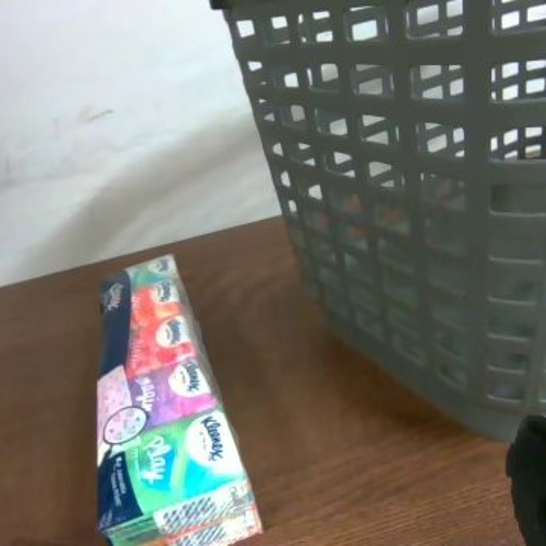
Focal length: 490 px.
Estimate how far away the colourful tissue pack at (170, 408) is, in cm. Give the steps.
Real size ≈ 7.1 cm
Endpoints: (97, 432), (218, 393)
Size in the image = sqrt((218 - 97)^2 + (432 - 393)^2) = 127 px
Depth = focal length * real size / size in the image = 490 * 7.1 / 127 = 27.4 cm
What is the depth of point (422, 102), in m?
0.194
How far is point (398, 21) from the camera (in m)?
0.181
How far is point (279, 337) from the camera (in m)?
0.418
